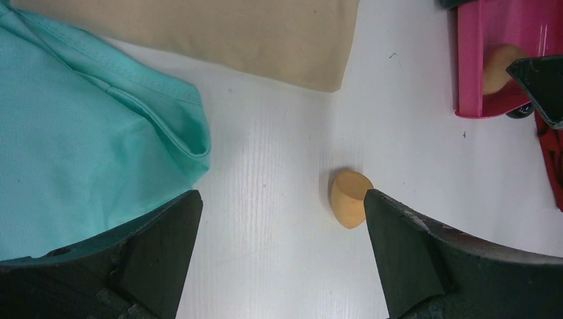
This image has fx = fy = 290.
### How far is the fingertip position from the beige cloth at pixel (280, 39)?
around 13 cm

